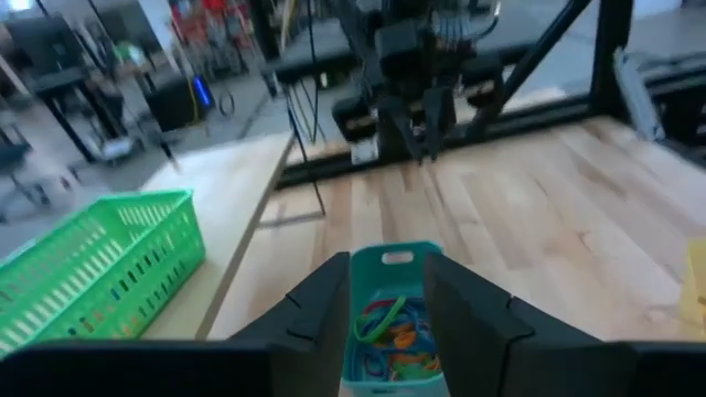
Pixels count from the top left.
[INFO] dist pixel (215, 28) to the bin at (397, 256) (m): 5.431
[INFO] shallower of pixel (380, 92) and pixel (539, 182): pixel (380, 92)
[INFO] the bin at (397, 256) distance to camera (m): 0.405
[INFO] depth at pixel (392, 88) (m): 0.394
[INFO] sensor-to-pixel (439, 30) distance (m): 0.381
